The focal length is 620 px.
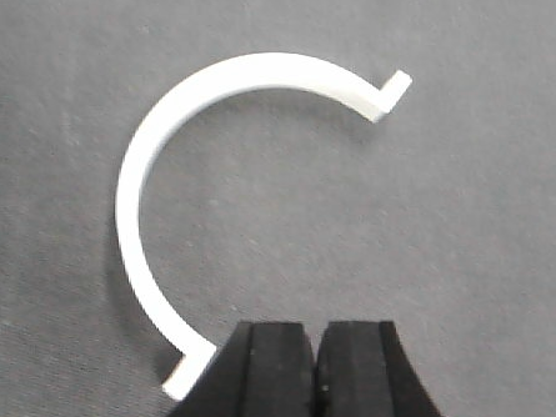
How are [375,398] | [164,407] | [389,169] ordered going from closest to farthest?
[375,398] < [164,407] < [389,169]

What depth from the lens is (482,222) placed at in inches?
13.39

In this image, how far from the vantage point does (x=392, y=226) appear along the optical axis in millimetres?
330

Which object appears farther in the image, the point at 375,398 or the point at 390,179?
the point at 390,179

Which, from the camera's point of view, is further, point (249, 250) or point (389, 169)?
point (389, 169)

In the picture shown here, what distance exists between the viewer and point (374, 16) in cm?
35.7

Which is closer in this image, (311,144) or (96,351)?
(96,351)

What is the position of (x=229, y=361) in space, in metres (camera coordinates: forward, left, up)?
(0.097, 0.007, -0.024)

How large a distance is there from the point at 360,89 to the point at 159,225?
12.5 centimetres

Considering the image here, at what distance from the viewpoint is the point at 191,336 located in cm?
28.6

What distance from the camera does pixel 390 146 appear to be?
1.114ft

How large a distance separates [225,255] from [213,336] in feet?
0.130

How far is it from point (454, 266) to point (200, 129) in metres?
0.154

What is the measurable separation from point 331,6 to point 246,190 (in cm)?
12.3

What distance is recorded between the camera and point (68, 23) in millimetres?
321

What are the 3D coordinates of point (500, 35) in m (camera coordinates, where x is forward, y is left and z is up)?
(0.371, -0.136, 0.106)

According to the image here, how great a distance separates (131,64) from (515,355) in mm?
253

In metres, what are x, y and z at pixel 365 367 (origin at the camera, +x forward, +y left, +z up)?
(0.094, -0.013, -0.024)

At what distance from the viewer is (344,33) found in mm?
351

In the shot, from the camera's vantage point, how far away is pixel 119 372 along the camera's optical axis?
0.945 ft

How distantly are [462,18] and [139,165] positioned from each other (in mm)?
215

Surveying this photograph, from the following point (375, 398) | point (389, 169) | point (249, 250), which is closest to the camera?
point (375, 398)

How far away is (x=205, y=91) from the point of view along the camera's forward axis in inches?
12.36
